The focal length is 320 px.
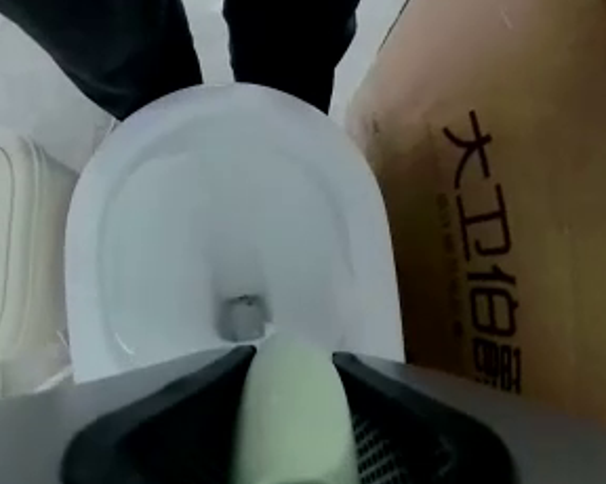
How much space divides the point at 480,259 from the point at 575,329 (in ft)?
0.44

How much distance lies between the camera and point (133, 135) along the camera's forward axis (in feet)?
1.06

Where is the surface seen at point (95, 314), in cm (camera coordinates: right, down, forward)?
(-21.7, 8.1, 30.1)

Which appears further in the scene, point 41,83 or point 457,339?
point 41,83

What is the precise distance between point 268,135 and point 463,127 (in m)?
0.23

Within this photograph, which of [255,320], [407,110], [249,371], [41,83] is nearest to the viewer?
[249,371]

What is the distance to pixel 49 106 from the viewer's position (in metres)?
0.65

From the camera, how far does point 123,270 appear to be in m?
0.35

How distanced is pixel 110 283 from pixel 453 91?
46.3 centimetres

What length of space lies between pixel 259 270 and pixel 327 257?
140 mm

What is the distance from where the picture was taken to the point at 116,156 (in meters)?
0.32

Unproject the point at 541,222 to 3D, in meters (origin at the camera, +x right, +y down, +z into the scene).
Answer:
(0.216, -0.013, 0.250)

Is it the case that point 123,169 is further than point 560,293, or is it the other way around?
point 123,169

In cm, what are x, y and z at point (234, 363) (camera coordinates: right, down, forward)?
(-2.1, 3.9, 9.8)

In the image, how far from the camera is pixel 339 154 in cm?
35.0

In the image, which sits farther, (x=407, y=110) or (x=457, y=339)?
(x=407, y=110)

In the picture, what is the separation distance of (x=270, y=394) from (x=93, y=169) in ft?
1.10

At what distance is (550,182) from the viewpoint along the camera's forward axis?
23.4 cm

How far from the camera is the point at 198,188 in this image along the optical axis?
413mm

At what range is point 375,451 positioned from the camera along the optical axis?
0.275ft

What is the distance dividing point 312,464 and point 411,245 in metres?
0.45

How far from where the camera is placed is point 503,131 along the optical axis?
27.7 cm

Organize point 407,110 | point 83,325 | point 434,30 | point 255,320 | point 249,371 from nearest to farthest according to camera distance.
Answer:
1. point 249,371
2. point 83,325
3. point 434,30
4. point 407,110
5. point 255,320
